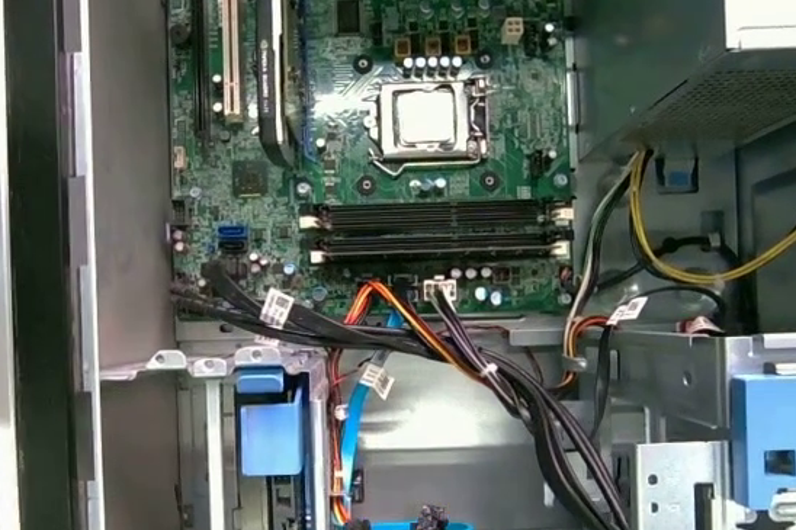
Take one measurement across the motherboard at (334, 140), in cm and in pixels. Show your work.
Actual span ≈ 24.2 cm
Opposite edges: (172, 140), (567, 140)
Span in pixels = 567 - 172 = 395 px
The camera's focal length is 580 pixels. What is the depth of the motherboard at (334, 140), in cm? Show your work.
Depth = focal length · actual span / span in pixels = 580 · 24.2 / 395 = 35.5 cm
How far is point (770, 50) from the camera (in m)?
0.210
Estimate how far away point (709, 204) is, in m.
0.358
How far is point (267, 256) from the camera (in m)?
0.351
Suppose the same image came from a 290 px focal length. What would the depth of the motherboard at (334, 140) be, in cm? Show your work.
Depth = focal length · actual span / span in pixels = 290 · 24.2 / 395 = 17.8 cm
